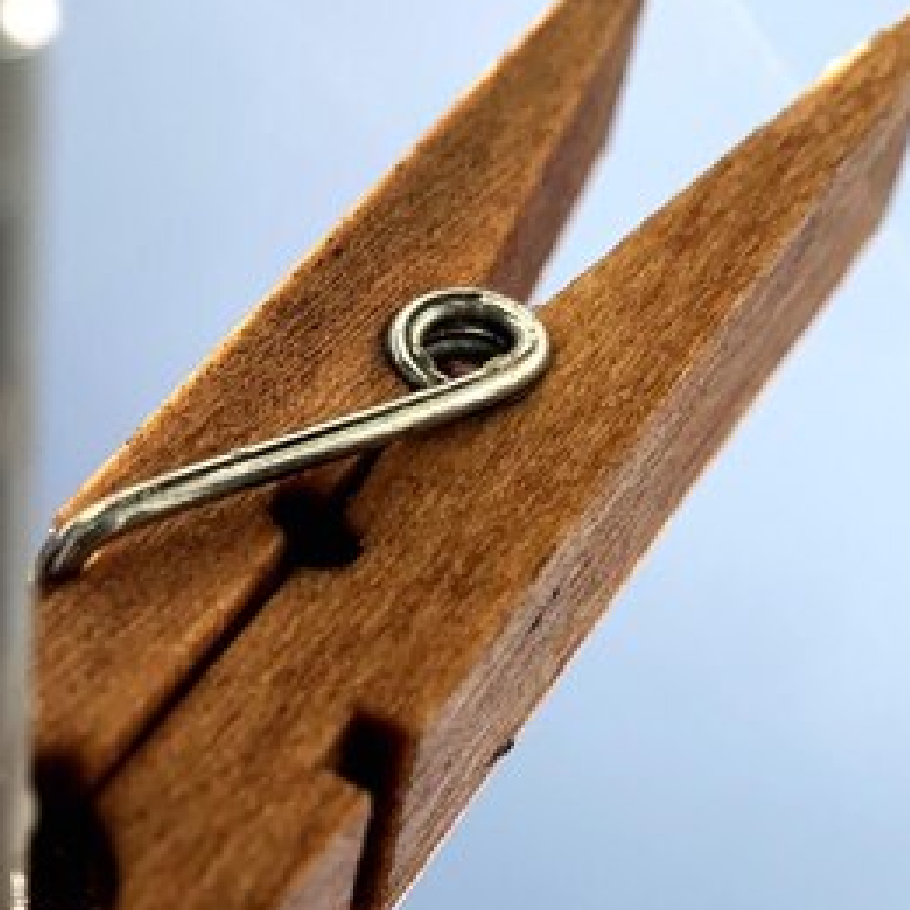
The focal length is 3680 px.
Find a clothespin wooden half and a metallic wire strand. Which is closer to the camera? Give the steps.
Clothespin wooden half: at (201, 803), depth: about 12.3 cm
Metallic wire strand: at (421, 351), depth: about 14.4 cm
Compare the depths: 12.3 < 14.4
Closer to the camera: clothespin wooden half
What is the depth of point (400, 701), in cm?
12.6
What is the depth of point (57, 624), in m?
0.128
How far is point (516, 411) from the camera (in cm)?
14.0
